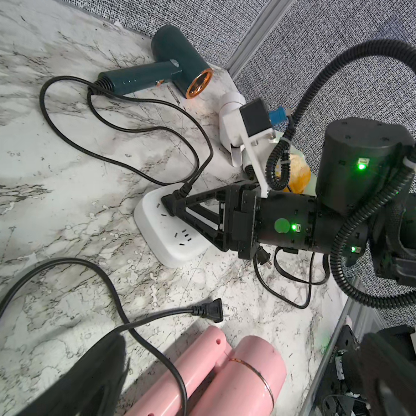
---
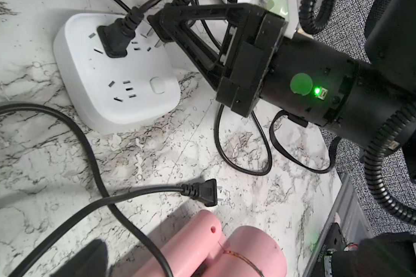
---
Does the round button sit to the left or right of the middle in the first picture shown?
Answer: Right.
